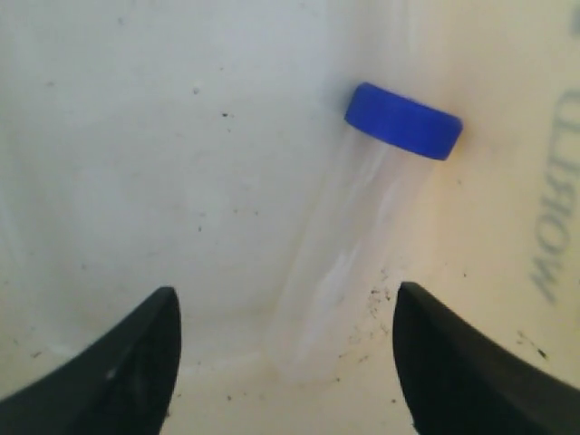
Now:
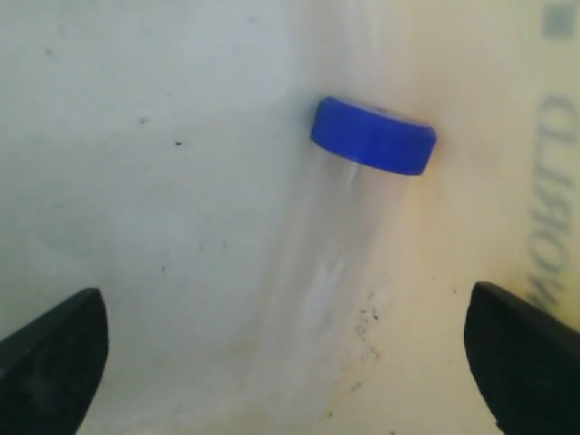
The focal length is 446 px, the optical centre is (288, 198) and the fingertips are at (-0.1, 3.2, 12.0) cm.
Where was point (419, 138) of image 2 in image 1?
[446, 124]
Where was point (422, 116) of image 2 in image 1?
[451, 107]
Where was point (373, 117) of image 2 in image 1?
[405, 102]
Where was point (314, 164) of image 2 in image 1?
[346, 143]
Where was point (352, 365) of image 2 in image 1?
[360, 340]
